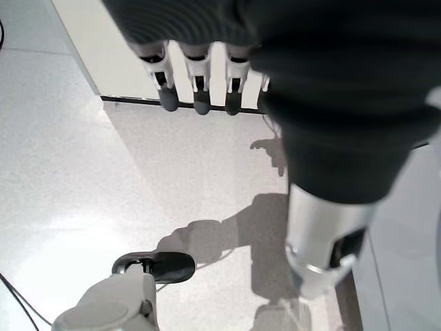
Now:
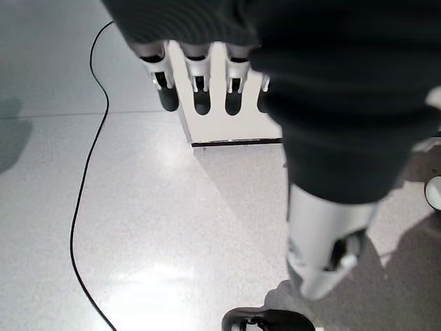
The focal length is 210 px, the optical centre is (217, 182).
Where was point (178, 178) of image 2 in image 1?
[83, 131]
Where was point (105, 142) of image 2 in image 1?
out of view
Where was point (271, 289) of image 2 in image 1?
[165, 236]
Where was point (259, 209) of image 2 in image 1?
[164, 169]
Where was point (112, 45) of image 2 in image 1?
out of view
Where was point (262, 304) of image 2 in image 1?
[155, 248]
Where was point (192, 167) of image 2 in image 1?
[100, 121]
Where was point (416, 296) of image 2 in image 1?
[276, 240]
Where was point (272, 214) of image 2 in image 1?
[176, 174]
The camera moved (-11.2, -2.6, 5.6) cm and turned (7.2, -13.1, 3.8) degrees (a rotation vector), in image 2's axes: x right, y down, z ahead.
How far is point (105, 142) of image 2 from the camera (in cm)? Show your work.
In image 1: out of view, so can't triangulate
Depth by eye ≈ 65.6 cm
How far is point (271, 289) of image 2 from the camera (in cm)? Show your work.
In image 1: (165, 236)
Lens distortion: small
With the camera's turn undone = (165, 236) rotated by (-7.2, 13.1, -3.8) degrees = (218, 265)
Disparity in x = 218 − 271 = -53 px
Pixels from centre = 218 − 217 = 1 px
Depth = (focal length × move right − pixels from centre × move ahead) / disparity = (210 × (-11.2) − 1 × 5.6) / (-53) = (-2352 − 5.6) / (-53) = -2357.6 / (-53) = 44.5 cm
